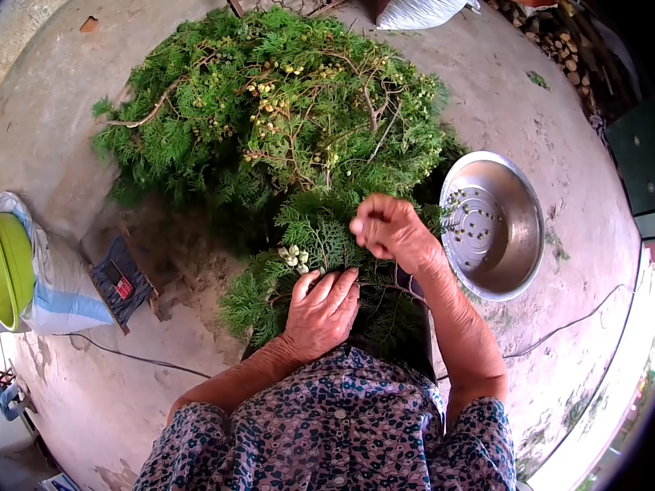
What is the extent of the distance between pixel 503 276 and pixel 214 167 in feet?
3.190

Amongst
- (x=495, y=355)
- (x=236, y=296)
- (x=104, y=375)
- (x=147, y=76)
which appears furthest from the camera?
(x=104, y=375)

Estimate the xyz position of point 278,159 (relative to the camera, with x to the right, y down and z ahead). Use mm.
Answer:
(-104, -190, 523)

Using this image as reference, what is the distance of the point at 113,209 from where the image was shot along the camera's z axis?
78.3 cm

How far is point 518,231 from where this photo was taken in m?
0.734

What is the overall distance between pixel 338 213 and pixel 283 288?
0.131 metres

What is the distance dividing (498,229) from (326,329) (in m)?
0.842

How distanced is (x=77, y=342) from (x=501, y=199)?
2.058 metres

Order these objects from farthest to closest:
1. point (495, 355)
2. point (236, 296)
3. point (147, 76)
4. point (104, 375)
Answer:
1. point (104, 375)
2. point (147, 76)
3. point (236, 296)
4. point (495, 355)

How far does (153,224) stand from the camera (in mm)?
779

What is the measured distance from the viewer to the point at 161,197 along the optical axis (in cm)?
77.0

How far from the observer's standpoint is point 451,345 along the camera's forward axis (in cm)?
27.8

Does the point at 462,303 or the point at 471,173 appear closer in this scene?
the point at 462,303

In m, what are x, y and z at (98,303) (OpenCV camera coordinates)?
(-0.897, 0.238, 0.669)

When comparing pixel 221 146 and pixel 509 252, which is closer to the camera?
pixel 221 146

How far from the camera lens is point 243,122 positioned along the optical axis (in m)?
0.518

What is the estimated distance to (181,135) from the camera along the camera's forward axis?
55.6 centimetres

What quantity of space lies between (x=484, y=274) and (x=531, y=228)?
0.267m

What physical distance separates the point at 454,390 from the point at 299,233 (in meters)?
0.323

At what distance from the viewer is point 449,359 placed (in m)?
0.284

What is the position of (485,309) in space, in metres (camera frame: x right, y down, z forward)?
(0.588, 0.230, 0.774)

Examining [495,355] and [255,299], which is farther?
[255,299]

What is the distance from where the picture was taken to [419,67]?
2.772ft
